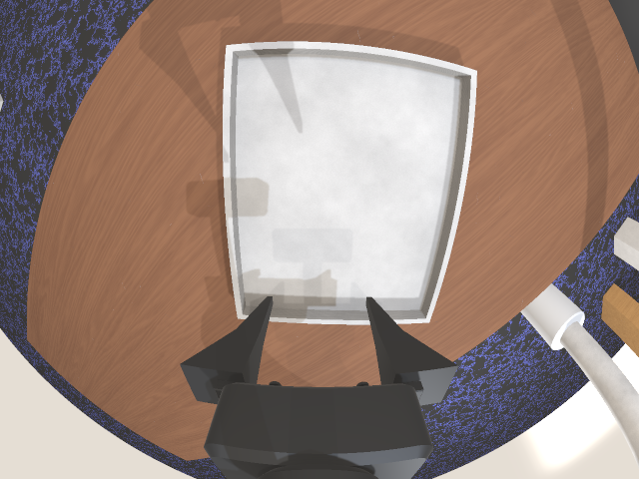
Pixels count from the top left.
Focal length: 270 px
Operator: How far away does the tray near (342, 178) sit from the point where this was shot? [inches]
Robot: 8.9 in.
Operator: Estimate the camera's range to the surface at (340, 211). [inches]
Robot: 9.4 in.
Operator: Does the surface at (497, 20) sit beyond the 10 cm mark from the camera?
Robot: Yes.
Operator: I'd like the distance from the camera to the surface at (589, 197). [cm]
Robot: 23.1 cm.
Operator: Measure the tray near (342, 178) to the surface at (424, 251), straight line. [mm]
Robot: 113 mm.
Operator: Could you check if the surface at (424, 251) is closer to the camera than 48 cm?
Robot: Yes.
